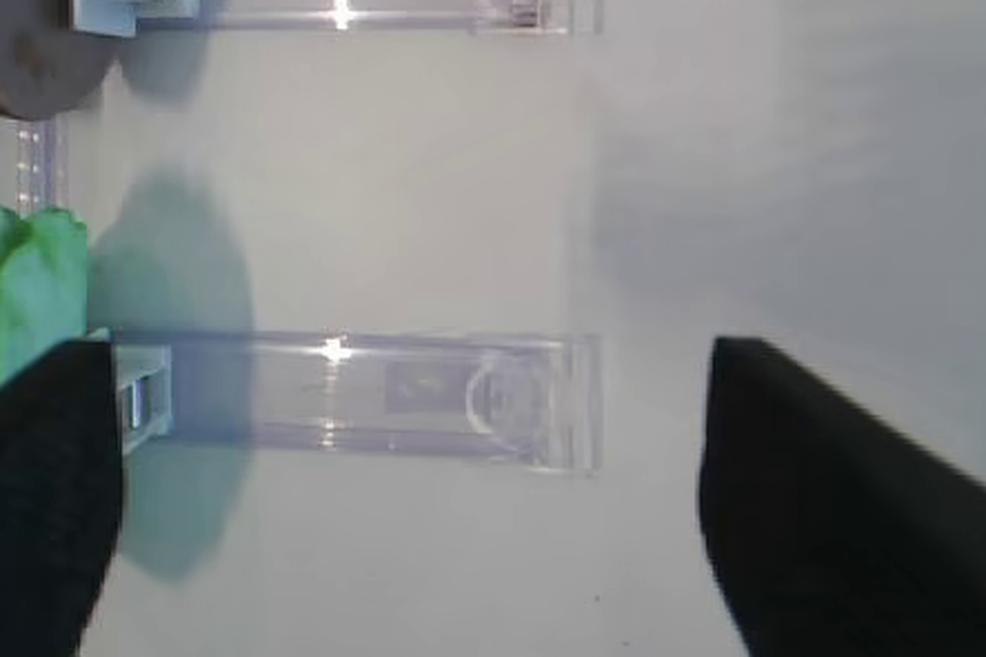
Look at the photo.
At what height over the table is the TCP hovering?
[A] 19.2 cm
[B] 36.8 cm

A

